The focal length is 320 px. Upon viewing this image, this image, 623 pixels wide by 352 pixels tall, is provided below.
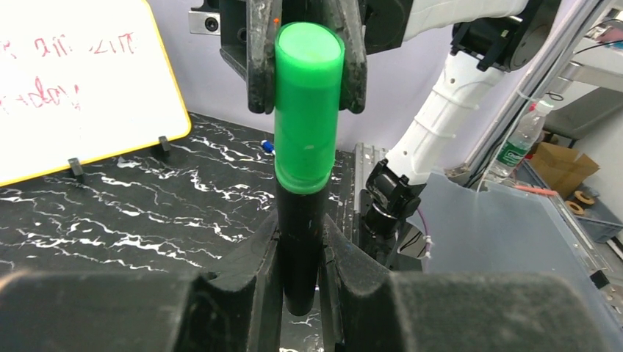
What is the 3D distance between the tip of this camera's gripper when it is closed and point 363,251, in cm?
5.9

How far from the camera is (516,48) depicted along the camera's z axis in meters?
0.364

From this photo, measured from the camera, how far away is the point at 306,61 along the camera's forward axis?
0.065 meters

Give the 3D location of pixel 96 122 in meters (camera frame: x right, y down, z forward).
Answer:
(-0.366, -0.100, 0.550)

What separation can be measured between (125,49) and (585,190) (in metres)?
3.068

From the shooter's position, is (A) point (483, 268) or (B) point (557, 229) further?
(B) point (557, 229)

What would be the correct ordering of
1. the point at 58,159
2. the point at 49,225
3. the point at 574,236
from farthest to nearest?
the point at 574,236, the point at 58,159, the point at 49,225

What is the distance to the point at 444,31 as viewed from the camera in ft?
2.117

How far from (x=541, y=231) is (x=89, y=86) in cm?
98.7

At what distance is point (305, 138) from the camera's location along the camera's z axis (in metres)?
0.076

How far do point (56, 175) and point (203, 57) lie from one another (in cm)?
39.3

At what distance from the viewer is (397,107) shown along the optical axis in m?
0.763

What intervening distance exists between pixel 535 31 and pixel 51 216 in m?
0.695

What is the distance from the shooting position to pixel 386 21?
0.232 metres

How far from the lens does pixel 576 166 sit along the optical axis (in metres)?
2.272

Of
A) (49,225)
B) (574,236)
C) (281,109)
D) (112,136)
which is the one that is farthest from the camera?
(574,236)

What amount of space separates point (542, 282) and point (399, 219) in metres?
0.536

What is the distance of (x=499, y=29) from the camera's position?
0.366 m

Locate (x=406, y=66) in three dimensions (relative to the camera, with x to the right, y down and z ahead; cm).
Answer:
(22.3, -25.0, 69.9)

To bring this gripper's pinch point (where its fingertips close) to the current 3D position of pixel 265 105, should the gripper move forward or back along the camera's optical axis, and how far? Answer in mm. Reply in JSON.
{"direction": "back", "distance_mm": 76}

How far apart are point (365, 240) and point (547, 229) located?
49.8cm

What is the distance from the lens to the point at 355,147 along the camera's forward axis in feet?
2.716

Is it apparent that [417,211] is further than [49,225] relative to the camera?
Yes

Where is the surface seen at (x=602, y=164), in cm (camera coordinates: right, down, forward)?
(222.5, -10.8, 234.9)

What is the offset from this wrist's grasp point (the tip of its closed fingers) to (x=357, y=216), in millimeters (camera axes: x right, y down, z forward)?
(104, 56, 476)

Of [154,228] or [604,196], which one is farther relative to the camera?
[604,196]

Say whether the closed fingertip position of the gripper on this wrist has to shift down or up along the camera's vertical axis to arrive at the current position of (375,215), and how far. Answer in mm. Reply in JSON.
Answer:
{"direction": "down", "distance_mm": 46}
